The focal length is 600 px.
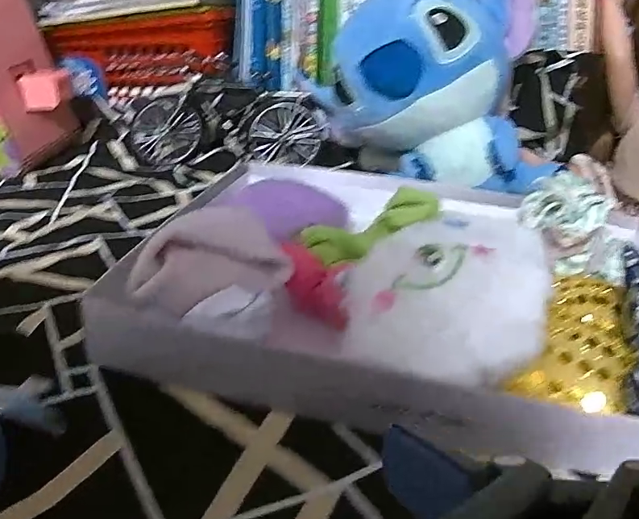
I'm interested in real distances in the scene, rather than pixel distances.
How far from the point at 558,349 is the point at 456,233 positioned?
0.218 feet

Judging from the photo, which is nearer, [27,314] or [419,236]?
[419,236]

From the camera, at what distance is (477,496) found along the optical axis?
3.44 inches

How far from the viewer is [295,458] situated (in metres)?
0.227

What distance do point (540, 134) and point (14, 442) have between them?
478mm

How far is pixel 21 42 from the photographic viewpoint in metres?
0.525

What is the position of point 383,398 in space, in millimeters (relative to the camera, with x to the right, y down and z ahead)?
(26, 54, 231)

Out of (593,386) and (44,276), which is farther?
(44,276)

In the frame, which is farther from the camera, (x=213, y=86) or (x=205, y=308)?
(x=213, y=86)

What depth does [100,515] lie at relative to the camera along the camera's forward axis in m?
0.192

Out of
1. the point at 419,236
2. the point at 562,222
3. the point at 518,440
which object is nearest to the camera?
the point at 518,440

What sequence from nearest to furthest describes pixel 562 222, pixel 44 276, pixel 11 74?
pixel 562 222 < pixel 44 276 < pixel 11 74

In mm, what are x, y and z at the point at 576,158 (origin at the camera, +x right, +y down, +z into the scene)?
(224, -86, 481)

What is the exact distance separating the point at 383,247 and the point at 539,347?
0.079m

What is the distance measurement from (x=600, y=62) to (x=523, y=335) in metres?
0.332

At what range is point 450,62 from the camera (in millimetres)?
409

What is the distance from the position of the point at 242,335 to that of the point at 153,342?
0.039 metres

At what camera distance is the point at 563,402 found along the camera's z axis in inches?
8.91

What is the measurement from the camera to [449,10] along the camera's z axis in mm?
411

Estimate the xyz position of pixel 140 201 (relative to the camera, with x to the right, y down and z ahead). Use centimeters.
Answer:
(-14.0, -4.6, 45.7)

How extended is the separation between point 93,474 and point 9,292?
16.2cm

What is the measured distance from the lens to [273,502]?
0.678 feet

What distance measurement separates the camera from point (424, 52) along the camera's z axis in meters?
0.407
